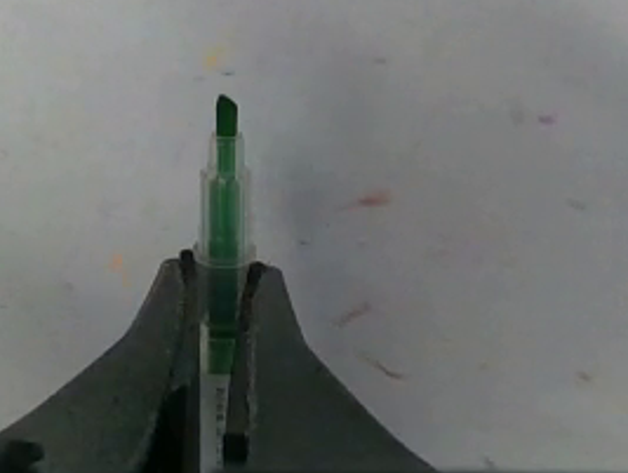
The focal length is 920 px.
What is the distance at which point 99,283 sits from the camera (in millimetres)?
196

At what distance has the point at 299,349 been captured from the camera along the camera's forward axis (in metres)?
0.108

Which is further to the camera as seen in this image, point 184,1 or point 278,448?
point 184,1

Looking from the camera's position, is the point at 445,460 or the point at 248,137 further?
the point at 445,460

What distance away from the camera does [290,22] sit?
0.186 meters

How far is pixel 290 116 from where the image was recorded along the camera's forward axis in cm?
19.2

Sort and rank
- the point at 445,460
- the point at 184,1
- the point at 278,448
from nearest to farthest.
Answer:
the point at 278,448, the point at 184,1, the point at 445,460

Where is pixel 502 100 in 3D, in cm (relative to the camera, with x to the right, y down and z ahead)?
(4.1, -3.0, 20.1)

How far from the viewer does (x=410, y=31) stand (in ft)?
0.629

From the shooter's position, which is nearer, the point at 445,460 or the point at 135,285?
the point at 135,285

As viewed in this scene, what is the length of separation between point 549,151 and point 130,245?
0.095m

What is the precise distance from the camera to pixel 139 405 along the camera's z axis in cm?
8.9

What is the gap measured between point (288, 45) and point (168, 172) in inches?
1.43

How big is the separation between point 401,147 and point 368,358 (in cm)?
5.1

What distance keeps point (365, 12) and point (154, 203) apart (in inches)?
2.33

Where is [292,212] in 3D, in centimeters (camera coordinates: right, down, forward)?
(-0.5, -0.5, 20.0)

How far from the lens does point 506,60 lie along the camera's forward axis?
19.8cm

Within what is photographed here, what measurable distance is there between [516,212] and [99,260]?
93 mm

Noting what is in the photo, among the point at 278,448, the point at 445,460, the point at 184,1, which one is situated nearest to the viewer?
the point at 278,448

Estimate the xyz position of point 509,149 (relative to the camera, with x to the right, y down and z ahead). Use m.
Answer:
(0.043, -0.020, 0.206)

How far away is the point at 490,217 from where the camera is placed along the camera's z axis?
0.210m

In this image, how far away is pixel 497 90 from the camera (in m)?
0.200
